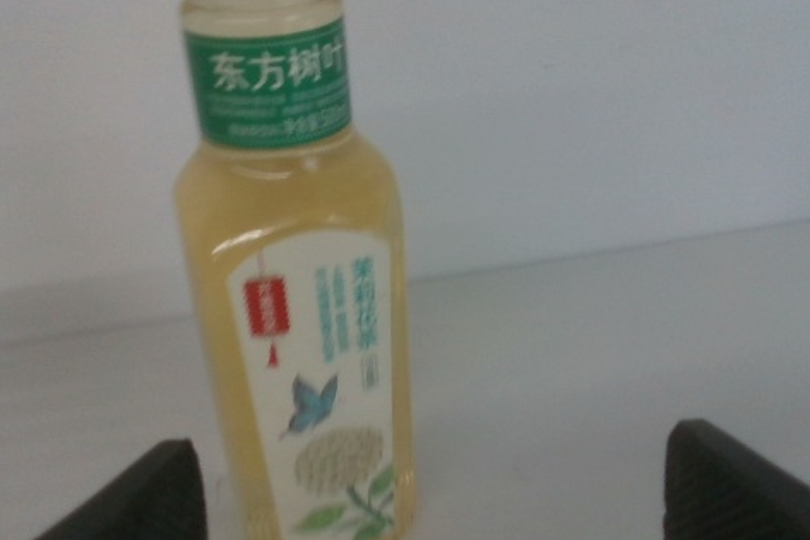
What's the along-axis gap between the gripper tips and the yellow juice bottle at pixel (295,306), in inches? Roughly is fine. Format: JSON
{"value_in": 4}
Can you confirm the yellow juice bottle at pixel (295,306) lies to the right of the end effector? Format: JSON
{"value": false}
